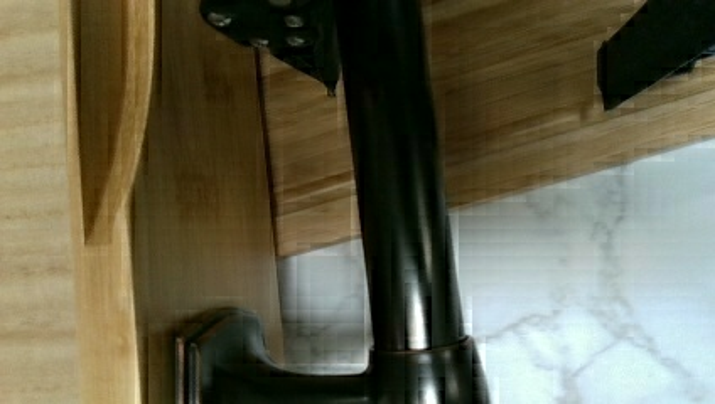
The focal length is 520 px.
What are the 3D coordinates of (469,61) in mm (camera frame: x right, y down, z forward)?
(41, -53, 203)

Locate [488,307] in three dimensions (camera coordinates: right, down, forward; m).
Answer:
(0.048, 0.043, 0.202)

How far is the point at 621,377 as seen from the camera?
7.65 inches

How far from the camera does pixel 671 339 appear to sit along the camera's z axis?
0.193 m

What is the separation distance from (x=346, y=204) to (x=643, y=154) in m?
0.114

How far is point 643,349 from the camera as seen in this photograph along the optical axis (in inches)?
7.65

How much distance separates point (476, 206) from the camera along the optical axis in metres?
0.205

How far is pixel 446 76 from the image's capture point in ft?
0.666

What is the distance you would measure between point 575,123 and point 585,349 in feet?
0.280

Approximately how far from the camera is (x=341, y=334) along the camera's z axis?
208 mm

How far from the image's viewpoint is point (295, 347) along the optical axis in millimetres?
210

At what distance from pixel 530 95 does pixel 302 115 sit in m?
0.088

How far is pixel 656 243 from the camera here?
7.75 inches

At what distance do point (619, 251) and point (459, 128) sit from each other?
76 millimetres

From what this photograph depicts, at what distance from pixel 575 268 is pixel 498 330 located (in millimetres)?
38

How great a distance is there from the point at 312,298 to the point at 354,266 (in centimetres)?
2.2

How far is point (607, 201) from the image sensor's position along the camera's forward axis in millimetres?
200

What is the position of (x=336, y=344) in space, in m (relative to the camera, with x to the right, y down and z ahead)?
(-0.012, 0.059, 0.208)
